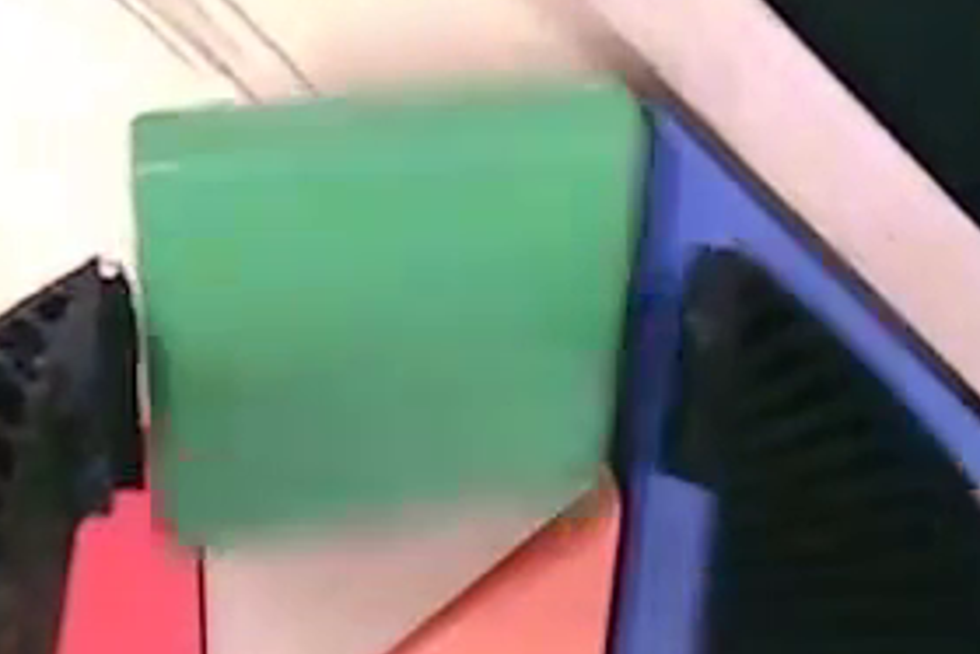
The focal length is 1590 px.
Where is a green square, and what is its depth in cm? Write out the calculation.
Location: (386, 281)
Edge pixels: (145, 330), (624, 297)
Span in the image = √((624 - 145)² + (330 - 297)²) = 480 px
Actual span ≈ 3.9 cm
Distance = focal length · actual span / span in the image = 1590 · 3.9 / 480 = 12.9 cm
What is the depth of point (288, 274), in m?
0.123
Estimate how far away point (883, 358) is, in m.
0.142
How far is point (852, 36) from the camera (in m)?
0.139
